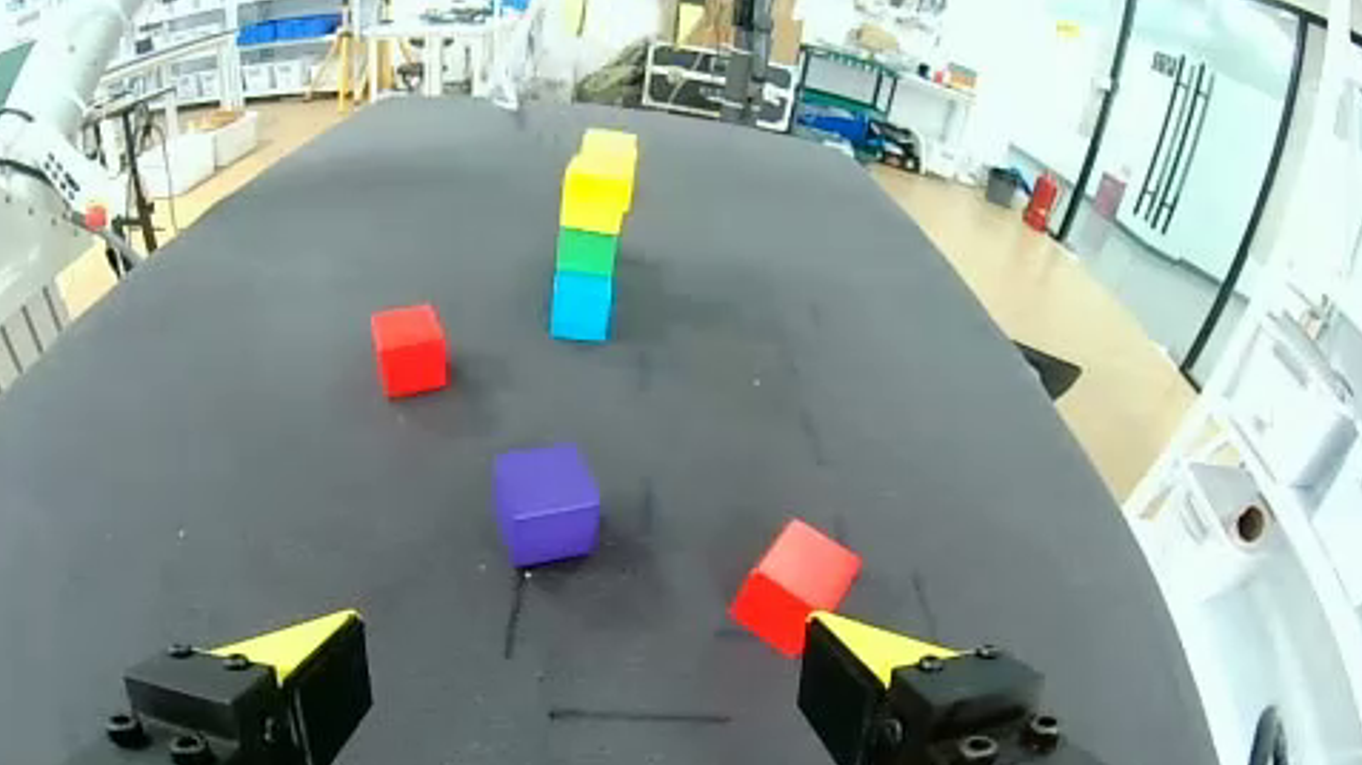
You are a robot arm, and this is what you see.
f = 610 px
Operator: From the yellow cube at x=598, y=181, how far is the small purple cube at x=546, y=495? Tell me briefly.
Robot: Straight line: 6 in.
Operator: Checking: how far is the red cube at x=806, y=572 from my camera right now? Tell me briefly.
Robot: Roughly 7 in.
Operator: Which is farther from the spot the photo was taken from, the yellow cube at x=598, y=181 or the small purple cube at x=546, y=495? Tell me briefly.
Robot: I'd go with the yellow cube.
Operator: Would a ruler show the small purple cube at x=546, y=495 as wider than 2.8 in? True or false?
Robot: false
